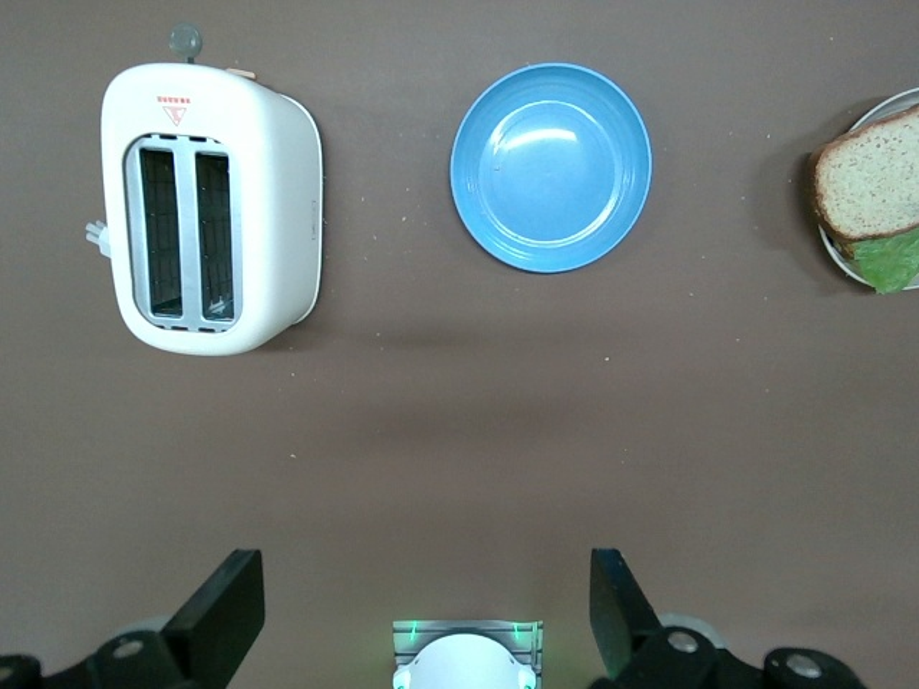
Input: In tool terms, how much left/right and up/down until the tool tip points at the white toaster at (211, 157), in centimeters?
Output: left: 19.0, up: 19.0
Input: How far does the white toaster lie from the point of view of this shot, in centimeters? Digits only.
Output: 43.6
